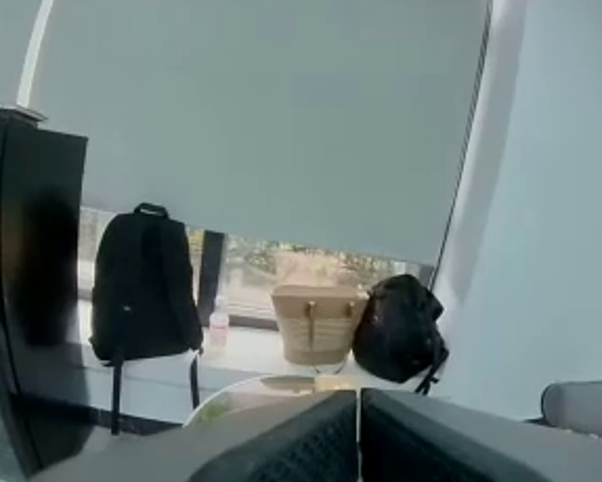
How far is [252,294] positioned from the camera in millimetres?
1449

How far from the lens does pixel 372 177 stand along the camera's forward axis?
125.5cm

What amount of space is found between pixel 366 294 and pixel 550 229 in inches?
33.52

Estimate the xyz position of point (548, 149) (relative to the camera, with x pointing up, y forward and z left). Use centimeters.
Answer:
(37.9, 103.2, -100.0)

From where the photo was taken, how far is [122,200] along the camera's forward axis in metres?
1.22

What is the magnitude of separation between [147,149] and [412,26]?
1.19 metres

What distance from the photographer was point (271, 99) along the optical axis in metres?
1.18

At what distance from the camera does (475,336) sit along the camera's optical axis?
1171 millimetres

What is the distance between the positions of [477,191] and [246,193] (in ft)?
3.06

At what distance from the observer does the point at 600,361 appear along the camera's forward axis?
127.8 centimetres

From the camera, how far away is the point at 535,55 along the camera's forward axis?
3.125 ft

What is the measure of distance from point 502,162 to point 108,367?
66.76 inches

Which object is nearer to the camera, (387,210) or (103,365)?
(103,365)

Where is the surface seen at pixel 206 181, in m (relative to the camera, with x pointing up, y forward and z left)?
(0.228, 1.225, 0.367)

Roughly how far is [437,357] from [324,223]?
0.69 metres

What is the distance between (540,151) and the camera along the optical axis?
1.03m

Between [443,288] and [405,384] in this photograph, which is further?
[443,288]

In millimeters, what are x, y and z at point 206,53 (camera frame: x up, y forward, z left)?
(715, 1128, 384)

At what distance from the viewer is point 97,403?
3.798 ft

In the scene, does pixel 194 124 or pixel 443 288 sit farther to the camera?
pixel 443 288

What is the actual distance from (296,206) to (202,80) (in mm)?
612
